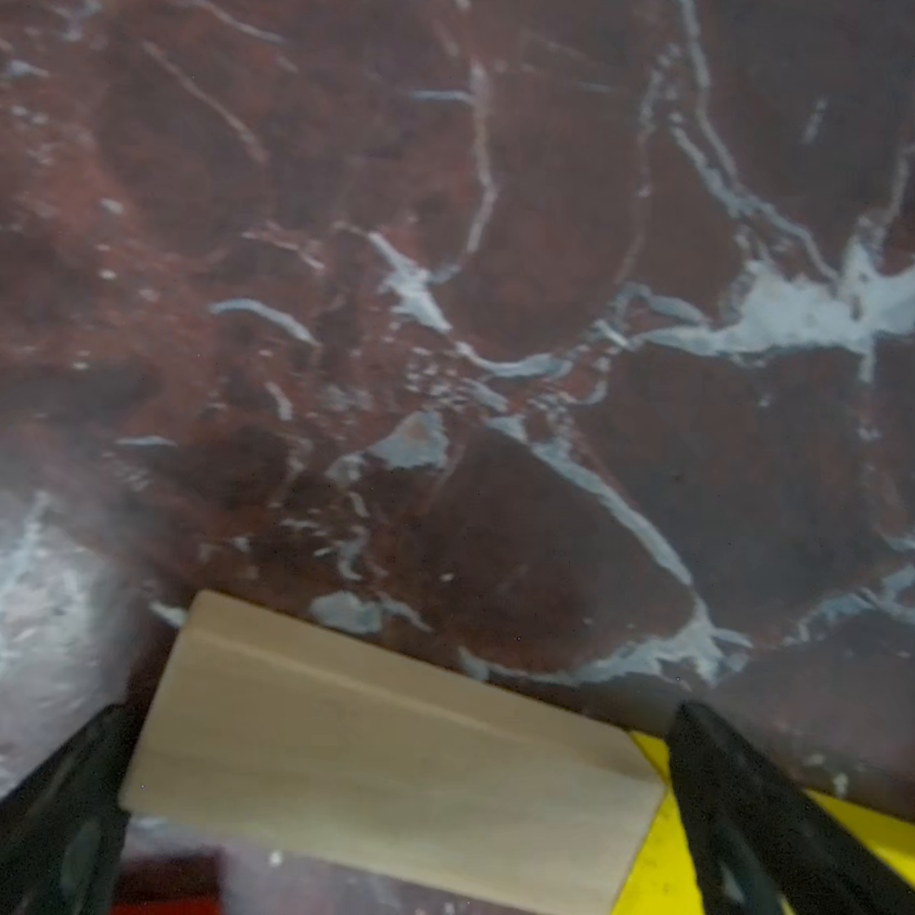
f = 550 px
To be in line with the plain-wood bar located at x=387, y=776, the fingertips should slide 0.3 cm to the left.
